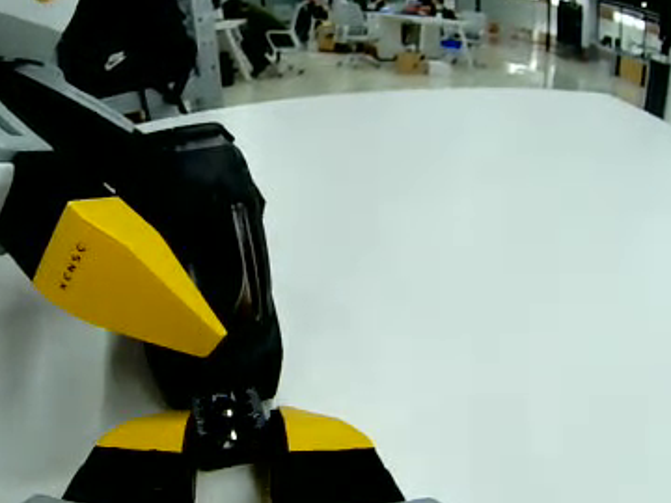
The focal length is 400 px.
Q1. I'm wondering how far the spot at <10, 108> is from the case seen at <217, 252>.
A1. Approx. 9.3 cm

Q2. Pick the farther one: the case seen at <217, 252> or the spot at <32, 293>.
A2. The spot at <32, 293>

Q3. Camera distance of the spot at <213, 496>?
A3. Approx. 10.9 cm

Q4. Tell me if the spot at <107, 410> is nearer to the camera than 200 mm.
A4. Yes

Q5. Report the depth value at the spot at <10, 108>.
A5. Approx. 9.7 cm

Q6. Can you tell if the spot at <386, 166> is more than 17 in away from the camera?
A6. No

